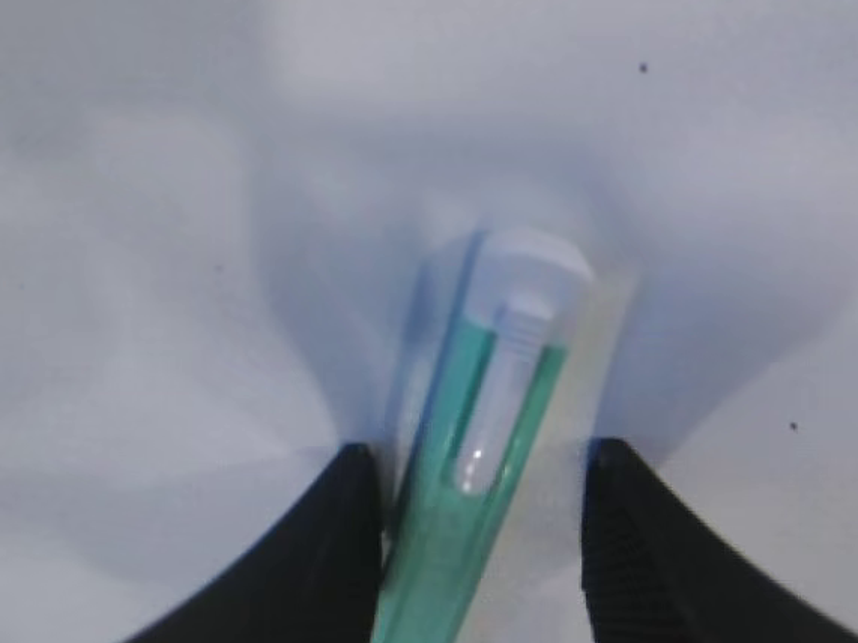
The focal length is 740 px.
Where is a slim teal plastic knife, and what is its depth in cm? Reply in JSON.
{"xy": [513, 329], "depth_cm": 9.4}
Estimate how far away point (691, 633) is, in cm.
6.9
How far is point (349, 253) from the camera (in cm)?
10.4
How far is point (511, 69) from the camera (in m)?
0.093
